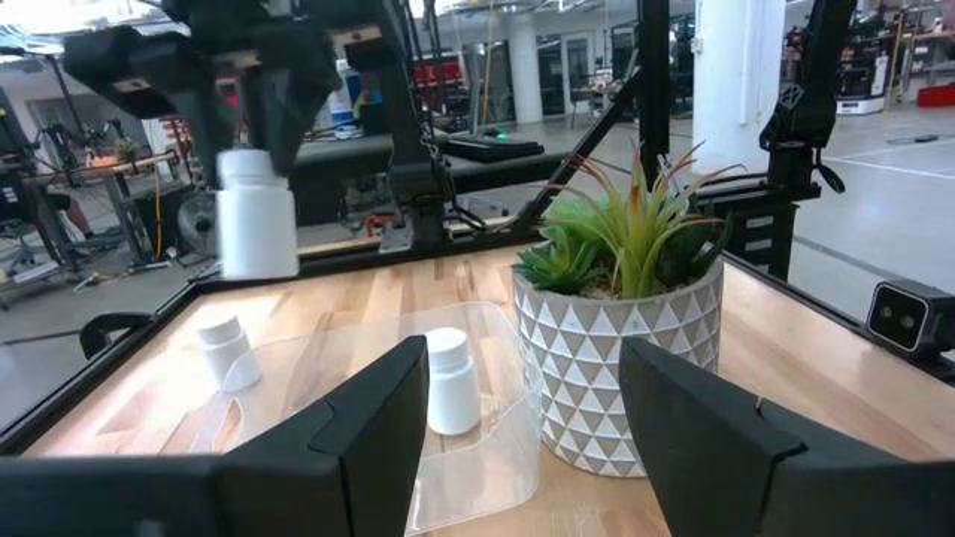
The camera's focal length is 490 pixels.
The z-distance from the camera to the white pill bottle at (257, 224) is 27 centimeters.
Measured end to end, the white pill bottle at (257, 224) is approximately 7 centimeters.
